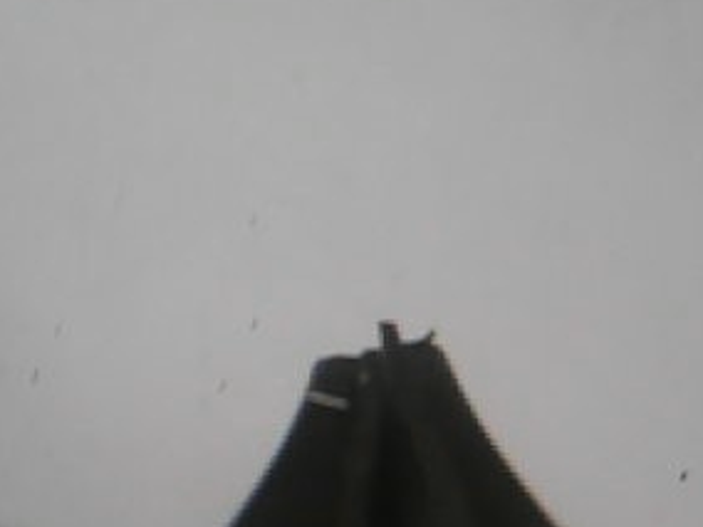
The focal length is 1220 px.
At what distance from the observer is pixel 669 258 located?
33.0cm

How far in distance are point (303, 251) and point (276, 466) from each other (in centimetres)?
25.2

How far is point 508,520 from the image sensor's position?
0.085 metres

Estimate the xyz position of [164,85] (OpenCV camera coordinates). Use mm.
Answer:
(-56, -54, 364)

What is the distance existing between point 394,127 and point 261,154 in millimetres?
40

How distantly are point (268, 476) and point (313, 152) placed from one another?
263 mm

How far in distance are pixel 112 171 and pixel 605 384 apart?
15.3 centimetres

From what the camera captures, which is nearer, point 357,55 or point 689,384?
point 689,384

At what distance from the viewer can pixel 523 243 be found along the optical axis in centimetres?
33.7

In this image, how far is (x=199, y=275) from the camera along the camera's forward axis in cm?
34.8

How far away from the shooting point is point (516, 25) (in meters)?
0.352

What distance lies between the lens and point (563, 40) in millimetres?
349

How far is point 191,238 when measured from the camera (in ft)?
1.153

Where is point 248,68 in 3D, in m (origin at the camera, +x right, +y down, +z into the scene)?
(-0.031, -0.058, 0.361)

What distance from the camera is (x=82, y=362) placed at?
1.140 ft

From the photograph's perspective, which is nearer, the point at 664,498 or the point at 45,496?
the point at 664,498

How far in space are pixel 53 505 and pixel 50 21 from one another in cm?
14.5

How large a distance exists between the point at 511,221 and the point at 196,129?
97 mm

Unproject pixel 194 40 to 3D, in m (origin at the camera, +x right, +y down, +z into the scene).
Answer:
(-0.048, -0.068, 0.367)

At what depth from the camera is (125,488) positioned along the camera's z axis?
337 millimetres
